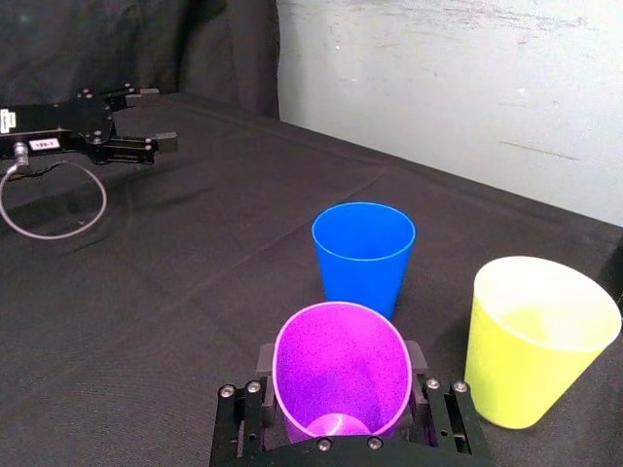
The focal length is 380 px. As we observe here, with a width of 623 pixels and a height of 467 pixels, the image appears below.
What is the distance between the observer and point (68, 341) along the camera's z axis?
0.276m

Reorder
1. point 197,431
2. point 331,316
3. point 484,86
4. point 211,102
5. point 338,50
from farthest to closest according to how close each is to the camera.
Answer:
point 338,50, point 211,102, point 484,86, point 197,431, point 331,316

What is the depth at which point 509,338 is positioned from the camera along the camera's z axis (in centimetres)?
17.0

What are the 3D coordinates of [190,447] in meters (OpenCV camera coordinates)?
(-0.070, 0.116, 0.212)

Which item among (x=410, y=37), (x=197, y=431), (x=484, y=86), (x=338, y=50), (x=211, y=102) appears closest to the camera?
(x=197, y=431)

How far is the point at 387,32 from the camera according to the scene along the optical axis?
73.0cm

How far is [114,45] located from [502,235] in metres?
0.741

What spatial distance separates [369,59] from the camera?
0.786 metres

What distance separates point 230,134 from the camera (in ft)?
1.993

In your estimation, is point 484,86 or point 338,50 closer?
point 484,86

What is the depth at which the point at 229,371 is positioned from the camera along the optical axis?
252 mm

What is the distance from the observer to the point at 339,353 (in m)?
0.185

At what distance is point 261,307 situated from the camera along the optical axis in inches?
11.72

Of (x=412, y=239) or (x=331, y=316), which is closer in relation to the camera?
(x=331, y=316)

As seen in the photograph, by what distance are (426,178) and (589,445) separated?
1.031 feet

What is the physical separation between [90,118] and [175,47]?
1.682 feet

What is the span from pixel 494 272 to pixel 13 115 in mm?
404

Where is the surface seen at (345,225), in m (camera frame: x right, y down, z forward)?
(0.021, -0.010, 0.272)

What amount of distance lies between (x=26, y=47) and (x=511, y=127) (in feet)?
2.699

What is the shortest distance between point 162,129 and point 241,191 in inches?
11.08

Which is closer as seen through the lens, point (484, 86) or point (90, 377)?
point (90, 377)

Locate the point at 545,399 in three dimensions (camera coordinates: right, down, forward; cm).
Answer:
(11.5, 8.0, 18.9)

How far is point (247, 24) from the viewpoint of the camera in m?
0.790
